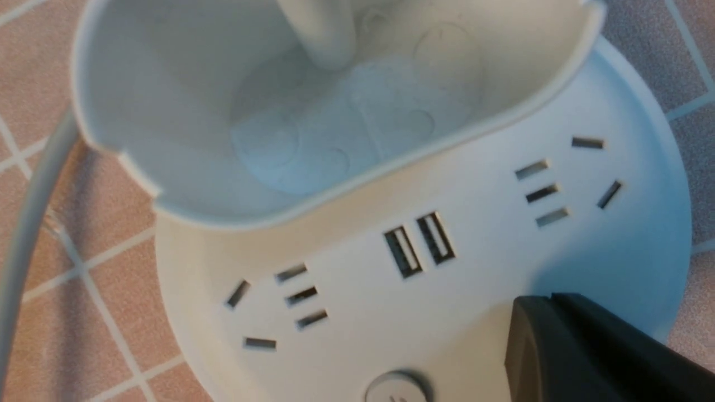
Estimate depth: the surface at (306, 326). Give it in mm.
around 117mm
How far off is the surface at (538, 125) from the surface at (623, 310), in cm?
around 4.7cm
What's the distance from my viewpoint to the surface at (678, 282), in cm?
around 11.7cm
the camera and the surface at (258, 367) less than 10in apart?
yes
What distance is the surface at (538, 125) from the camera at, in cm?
around 11.1cm
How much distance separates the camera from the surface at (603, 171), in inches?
around 4.4in
